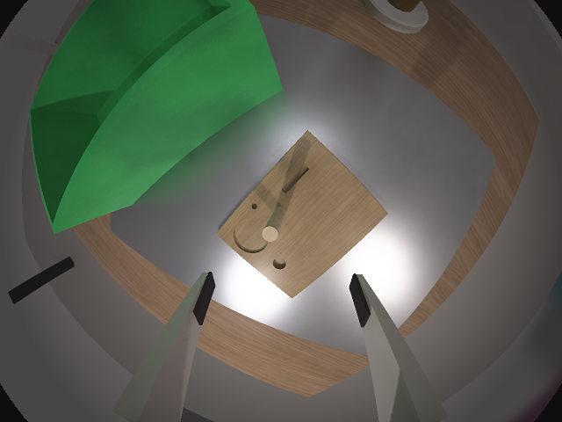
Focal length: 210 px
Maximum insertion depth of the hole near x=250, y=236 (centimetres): 0.3
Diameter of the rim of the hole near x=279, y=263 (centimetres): 1.6
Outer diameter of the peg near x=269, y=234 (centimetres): 1.3
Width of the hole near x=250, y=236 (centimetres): 4.3
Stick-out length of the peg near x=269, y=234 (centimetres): 7.0
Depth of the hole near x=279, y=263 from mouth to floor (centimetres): 0.6
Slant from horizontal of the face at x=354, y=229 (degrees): 0
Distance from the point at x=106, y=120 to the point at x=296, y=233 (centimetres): 21.0
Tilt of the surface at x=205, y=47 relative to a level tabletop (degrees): 90
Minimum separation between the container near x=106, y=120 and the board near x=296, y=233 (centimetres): 5.6
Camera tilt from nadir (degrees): 15
